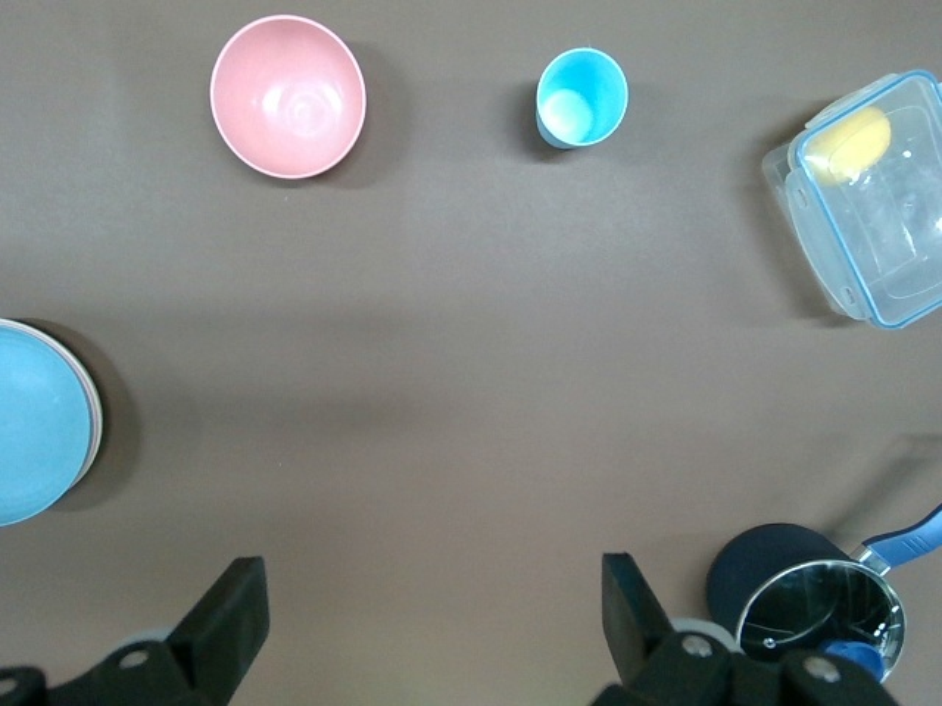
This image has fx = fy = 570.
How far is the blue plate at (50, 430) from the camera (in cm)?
57.7
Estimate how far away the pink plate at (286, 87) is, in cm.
51.4
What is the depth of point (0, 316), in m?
0.577
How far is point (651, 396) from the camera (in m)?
0.604
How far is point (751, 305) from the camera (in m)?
0.590
